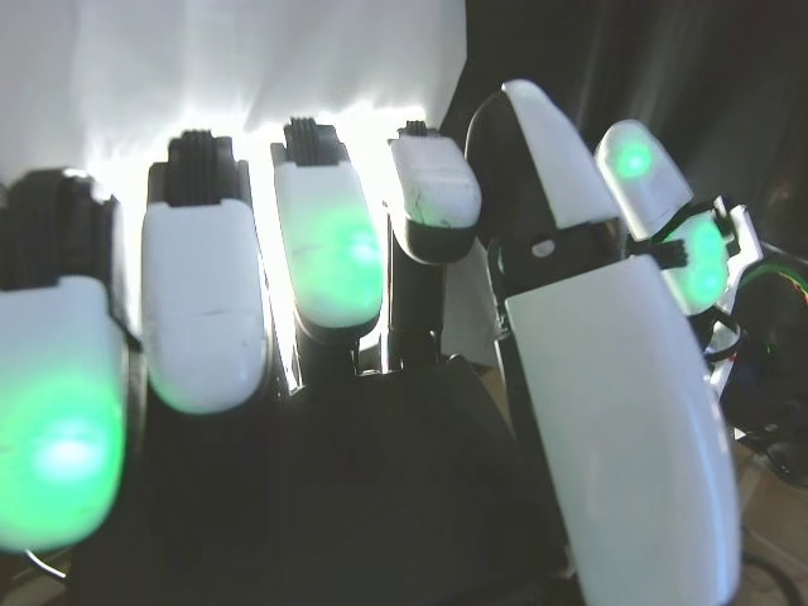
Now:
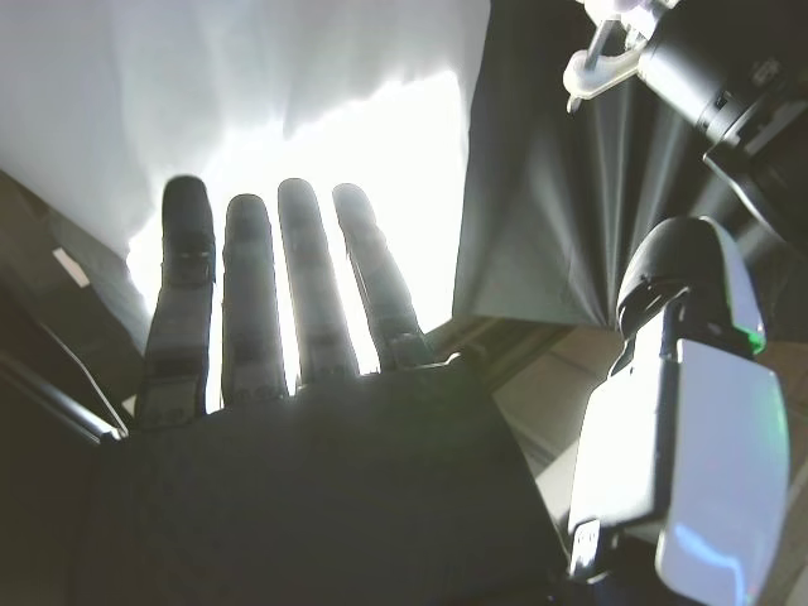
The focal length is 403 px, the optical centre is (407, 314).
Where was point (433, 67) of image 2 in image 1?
[406, 98]
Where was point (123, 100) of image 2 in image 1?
[73, 53]
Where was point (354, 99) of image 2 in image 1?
[324, 110]
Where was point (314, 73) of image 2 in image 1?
[290, 76]
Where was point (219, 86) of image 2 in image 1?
[186, 65]
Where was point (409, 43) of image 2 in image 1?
[387, 70]
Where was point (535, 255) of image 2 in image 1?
[472, 293]
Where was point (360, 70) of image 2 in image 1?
[336, 83]
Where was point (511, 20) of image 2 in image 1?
[482, 72]
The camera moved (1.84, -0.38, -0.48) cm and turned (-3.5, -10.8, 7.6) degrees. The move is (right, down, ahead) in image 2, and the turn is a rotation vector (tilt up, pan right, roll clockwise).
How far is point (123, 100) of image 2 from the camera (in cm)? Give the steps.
In image 1: (73, 53)
Lens distortion: too large to triangulate
Depth by eye ~ 31.0 cm
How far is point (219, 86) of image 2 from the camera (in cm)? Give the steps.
In image 1: (186, 65)
Lens distortion: too large to triangulate
Depth by eye ~ 34.3 cm
